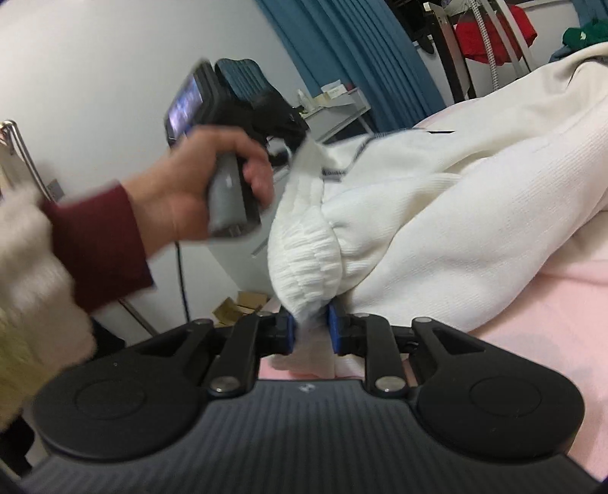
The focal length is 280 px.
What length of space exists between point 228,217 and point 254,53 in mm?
2197

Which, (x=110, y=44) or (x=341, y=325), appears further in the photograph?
(x=110, y=44)

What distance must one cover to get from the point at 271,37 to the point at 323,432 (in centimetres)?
256.1

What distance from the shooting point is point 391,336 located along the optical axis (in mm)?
83

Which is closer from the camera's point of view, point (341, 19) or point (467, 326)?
point (467, 326)

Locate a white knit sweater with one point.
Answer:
(437, 205)

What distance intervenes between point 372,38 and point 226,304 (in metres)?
1.91

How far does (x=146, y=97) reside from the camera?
1.33 m

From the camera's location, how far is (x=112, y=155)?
1238 mm

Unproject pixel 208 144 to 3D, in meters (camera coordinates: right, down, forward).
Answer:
(-0.079, -0.077, 0.203)

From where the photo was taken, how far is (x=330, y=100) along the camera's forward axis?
1.75 metres

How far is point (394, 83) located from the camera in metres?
1.61

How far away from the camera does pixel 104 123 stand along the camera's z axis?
1186 millimetres

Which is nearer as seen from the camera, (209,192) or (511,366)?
(511,366)

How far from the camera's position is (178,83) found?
57.34 inches

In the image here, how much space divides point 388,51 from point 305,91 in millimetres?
773

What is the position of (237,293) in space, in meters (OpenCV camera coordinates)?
(-0.428, 0.290, 1.610)

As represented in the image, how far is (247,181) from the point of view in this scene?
0.22 meters

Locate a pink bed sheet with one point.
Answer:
[551, 304]
